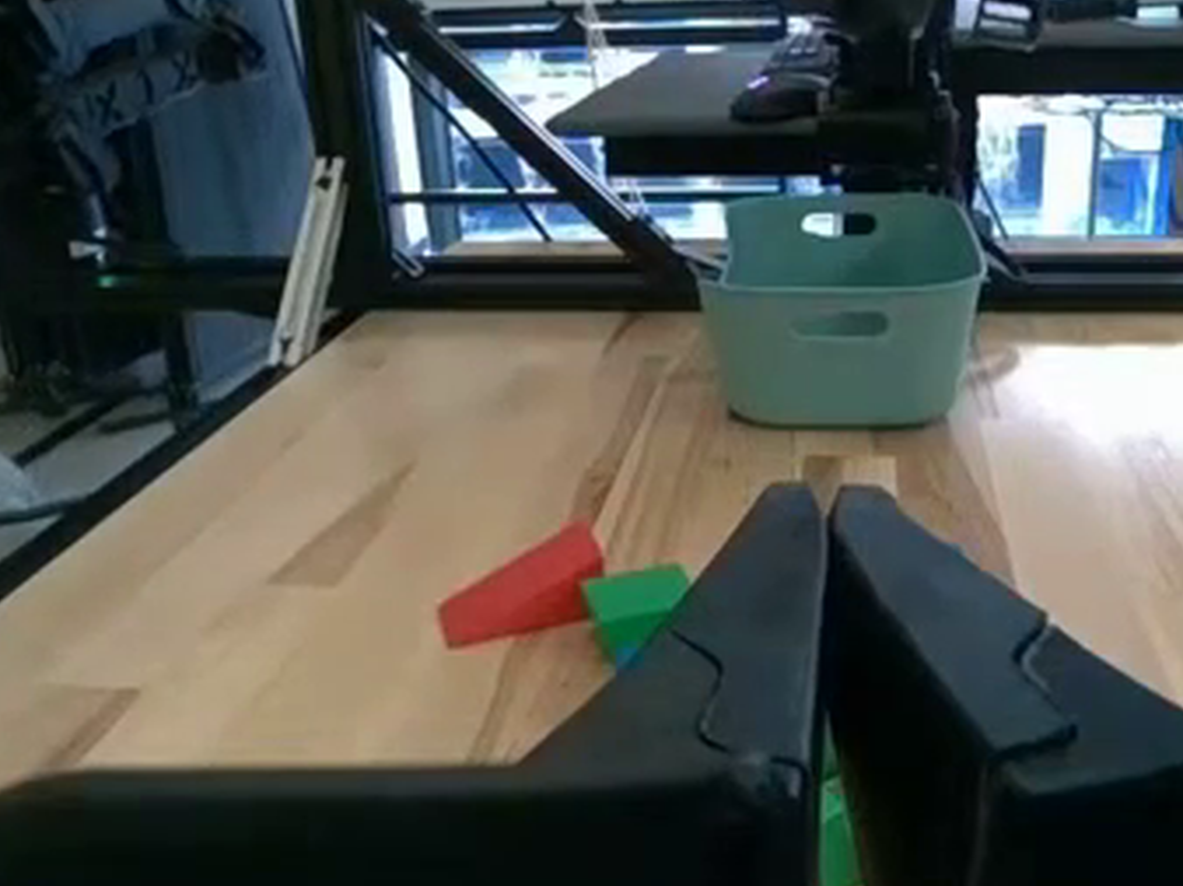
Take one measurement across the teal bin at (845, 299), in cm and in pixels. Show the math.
True size ≈ 13.4 cm
Edges: (705, 309), (974, 309)
Apparent size = 974 − 705 = 269 px
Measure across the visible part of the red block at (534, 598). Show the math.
True size ≈ 6.3 cm
Edges: (454, 647), (601, 558)
Apparent size = √((601 − 454)² + (647 − 558)²) = 172 px
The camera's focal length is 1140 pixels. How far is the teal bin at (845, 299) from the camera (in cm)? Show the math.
Distance = focal length × true size / apparent size = 1140 × 13.4 / 269 = 56.8 cm
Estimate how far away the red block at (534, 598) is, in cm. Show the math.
Distance = focal length × true size / apparent size = 1140 × 6.3 / 172 = 41.8 cm
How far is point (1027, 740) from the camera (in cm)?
6.1
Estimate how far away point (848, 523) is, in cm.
9.7
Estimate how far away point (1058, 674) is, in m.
0.068
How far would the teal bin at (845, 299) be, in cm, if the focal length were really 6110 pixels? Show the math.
Distance = focal length × true size / apparent size = 6110 × 13.4 / 269 = 304.4 cm
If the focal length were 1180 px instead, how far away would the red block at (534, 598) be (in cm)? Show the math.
Distance = focal length × true size / apparent size = 1180 × 6.3 / 172 = 43.2 cm
